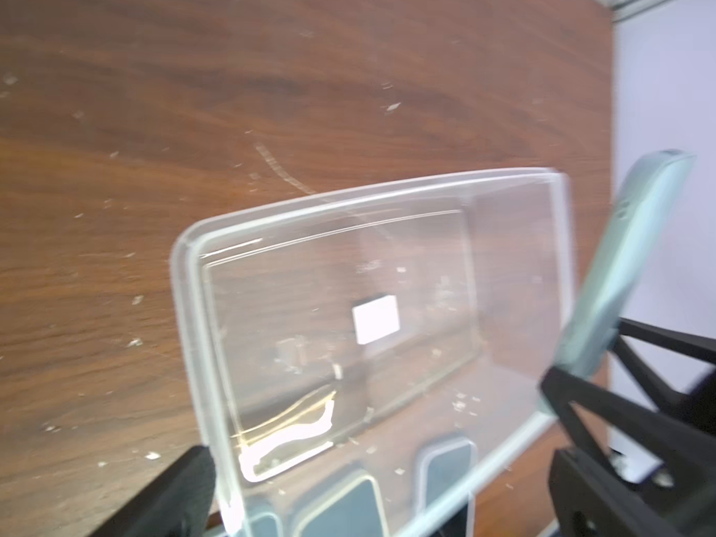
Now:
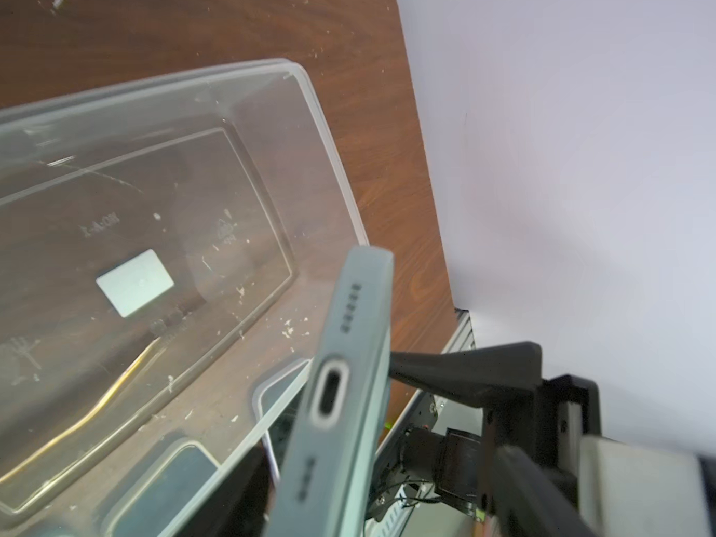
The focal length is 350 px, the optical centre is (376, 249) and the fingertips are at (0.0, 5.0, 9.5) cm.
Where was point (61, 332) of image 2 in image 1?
[323, 340]
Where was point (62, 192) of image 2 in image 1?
[355, 236]
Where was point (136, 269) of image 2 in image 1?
[378, 308]
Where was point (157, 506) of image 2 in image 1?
[335, 525]
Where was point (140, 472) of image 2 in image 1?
[329, 485]
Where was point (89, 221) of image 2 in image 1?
[362, 262]
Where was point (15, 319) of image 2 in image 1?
[304, 320]
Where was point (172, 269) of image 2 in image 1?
[400, 315]
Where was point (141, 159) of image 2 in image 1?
[405, 222]
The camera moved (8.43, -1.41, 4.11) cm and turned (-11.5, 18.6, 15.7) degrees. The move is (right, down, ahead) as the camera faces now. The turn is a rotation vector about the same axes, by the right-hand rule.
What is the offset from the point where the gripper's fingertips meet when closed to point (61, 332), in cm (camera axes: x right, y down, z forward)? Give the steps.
Match in image 1: (323, 340)
Lens distortion: small
Without the rotation = (323, 340) rotated by (11.5, -18.6, -15.7) degrees = (222, 301)
Disparity in x = 222 - 61 = 161 px
Pixels from centre = 222 - 376 = -154 px
Depth = (focal length * move right - pixels from centre * move ahead) / disparity = (350 * 8.43 - (-154) * 4.11) / 161 = (2950.5 - (-632.94)) / 161 = 3583.44 / 161 = 22.3 cm
Right of the camera ~ -20.2 cm
Down from the camera ~ 4.9 cm
From the fingertips = (right, down, depth) - fingertips = (-20.2, 4.9, 22.3) - (0.0, 5.0, 9.5) = (-20.2, -0.1, 12.8) cm
If I closed now, would that point be between the fingertips? no
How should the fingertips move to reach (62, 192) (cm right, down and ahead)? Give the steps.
Match in image 1: (355, 236)
Lens distortion: small
Without the rotation = (355, 236) rotated by (11.5, -18.6, -15.7) degrees = (220, 184)
Disparity in x = 220 - 62 = 158 px
Pixels from centre = 220 - 376 = -156 px
Depth = (focal length * move right - pixels from centre * move ahead) / disparity = (350 * 8.43 - (-156) * 4.11) / 158 = (2950.5 - (-641.16)) / 158 = 3591.66 / 158 = 22.7 cm
Right of the camera ~ -20.5 cm
Down from the camera ~ -3.5 cm
From the fingertips = (right, down, depth) - fingertips = (-20.5, -3.5, 22.7) - (0.0, 5.0, 9.5) = (-20.5, -8.5, 13.2) cm
If I closed now, would that point be between the fingertips? no
